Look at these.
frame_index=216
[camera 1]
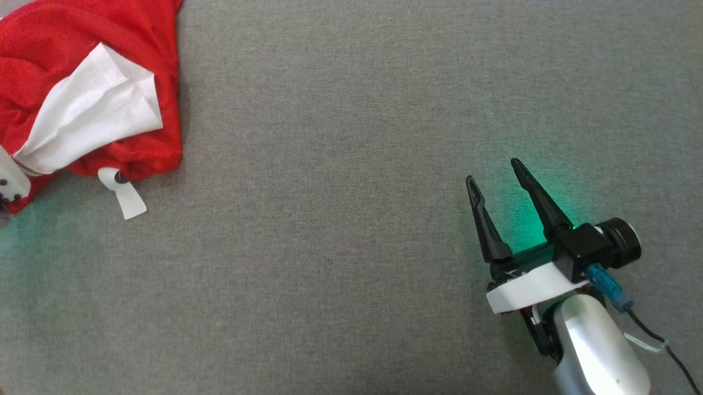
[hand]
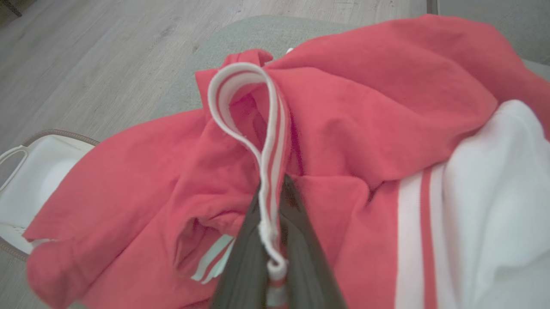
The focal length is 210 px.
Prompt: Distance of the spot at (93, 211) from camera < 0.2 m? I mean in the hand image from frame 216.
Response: yes

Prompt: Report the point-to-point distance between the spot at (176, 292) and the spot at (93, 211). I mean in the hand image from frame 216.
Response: 0.070 m

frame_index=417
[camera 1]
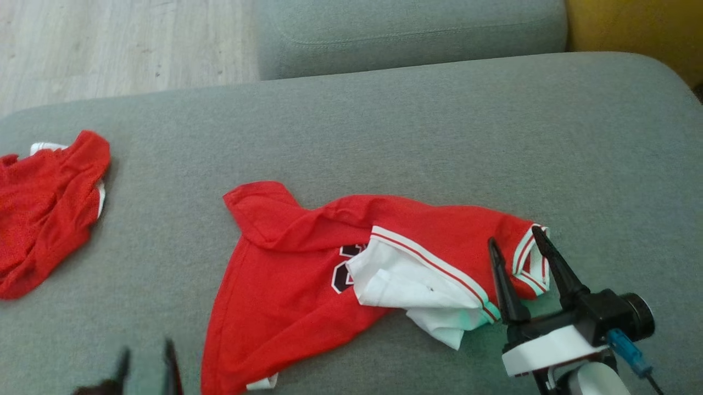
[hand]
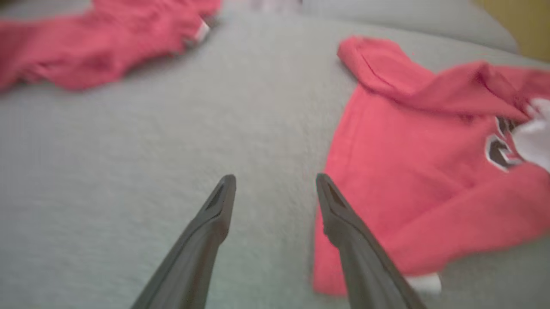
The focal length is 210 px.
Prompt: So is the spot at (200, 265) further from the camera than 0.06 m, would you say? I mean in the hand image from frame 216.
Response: yes

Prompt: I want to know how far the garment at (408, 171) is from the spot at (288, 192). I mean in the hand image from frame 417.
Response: 0.094 m

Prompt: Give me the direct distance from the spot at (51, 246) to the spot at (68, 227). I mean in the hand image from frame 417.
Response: 0.014 m

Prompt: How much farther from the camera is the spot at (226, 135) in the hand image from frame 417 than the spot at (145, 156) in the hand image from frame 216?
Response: 0.042 m

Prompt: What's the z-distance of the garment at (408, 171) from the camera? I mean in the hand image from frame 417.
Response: 0.161 m

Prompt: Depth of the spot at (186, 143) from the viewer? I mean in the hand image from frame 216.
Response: 0.137 m

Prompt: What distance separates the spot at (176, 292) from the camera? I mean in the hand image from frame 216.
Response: 0.111 m

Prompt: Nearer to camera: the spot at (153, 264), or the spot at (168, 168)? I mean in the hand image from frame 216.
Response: the spot at (153, 264)

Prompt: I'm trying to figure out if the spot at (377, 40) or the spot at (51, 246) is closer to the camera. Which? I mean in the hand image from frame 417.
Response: the spot at (51, 246)

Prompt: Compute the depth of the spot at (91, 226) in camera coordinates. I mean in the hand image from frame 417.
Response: 0.136 m

